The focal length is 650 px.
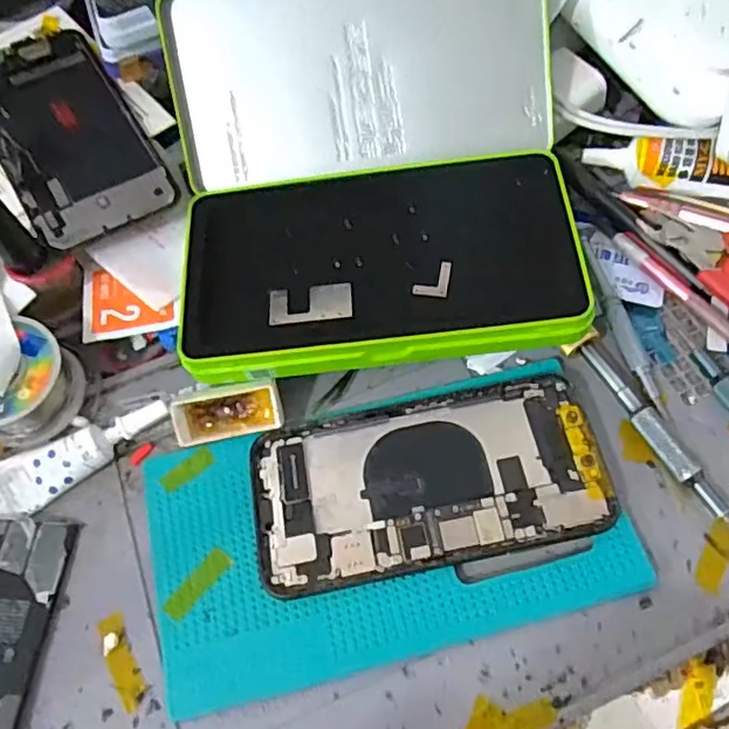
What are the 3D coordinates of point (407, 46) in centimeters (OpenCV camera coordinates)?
(2.2, -16.2, 33.3)

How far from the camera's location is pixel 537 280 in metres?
0.298

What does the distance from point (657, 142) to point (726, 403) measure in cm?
14.1

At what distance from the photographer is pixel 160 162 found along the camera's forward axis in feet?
1.161

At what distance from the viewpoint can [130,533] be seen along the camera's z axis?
29.7cm

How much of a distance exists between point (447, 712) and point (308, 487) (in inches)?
4.13

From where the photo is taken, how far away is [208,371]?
11.94 inches

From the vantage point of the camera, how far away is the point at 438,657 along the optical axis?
0.256 m

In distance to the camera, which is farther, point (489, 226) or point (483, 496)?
point (489, 226)

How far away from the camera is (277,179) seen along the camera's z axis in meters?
0.353

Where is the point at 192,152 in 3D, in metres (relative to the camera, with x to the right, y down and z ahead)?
(-0.090, -0.111, 0.349)

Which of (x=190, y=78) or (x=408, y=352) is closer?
(x=408, y=352)

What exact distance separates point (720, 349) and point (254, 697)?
0.258 metres

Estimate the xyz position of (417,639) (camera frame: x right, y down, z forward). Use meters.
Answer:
(0.021, 0.110, 0.260)

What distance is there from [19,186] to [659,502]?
345 millimetres

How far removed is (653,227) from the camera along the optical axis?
12.74 inches

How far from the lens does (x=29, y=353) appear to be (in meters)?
0.306

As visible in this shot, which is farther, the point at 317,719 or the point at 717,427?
the point at 717,427

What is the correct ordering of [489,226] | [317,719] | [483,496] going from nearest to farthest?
[317,719] < [483,496] < [489,226]

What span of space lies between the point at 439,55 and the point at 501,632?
10.89 inches

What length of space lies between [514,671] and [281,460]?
0.424ft

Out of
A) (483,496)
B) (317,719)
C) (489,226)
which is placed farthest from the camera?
(489,226)

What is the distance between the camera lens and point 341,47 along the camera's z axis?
1.098 feet
